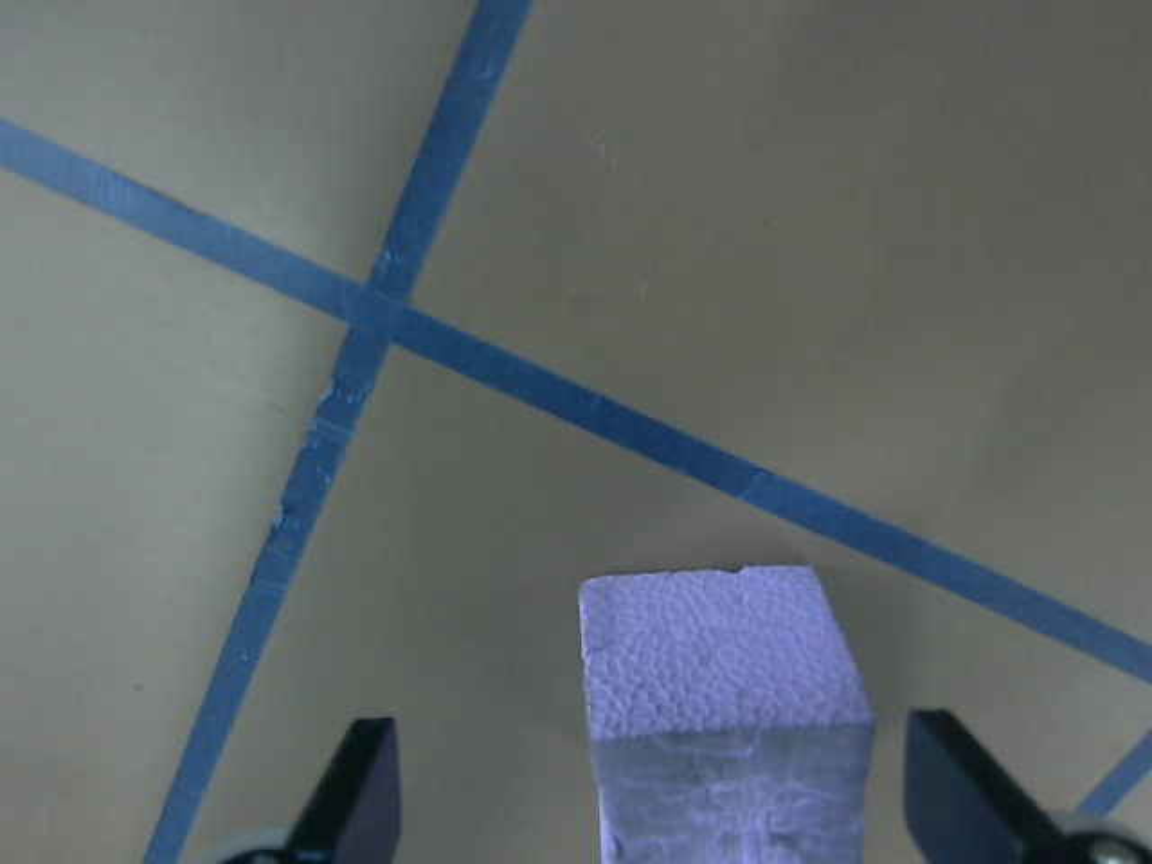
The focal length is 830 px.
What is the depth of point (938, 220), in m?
0.18
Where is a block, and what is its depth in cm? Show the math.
Position in the image: (729, 715)
Edges: (589, 728), (869, 711)
Span in pixels = √((869 - 589)² + (728 - 711)²) = 281 px
Real span ≈ 5.4 cm
Distance = focal length · real span / span in pixels = 830 · 5.4 / 281 = 16.0 cm
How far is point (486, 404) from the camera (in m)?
0.20
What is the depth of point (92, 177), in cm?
18.0
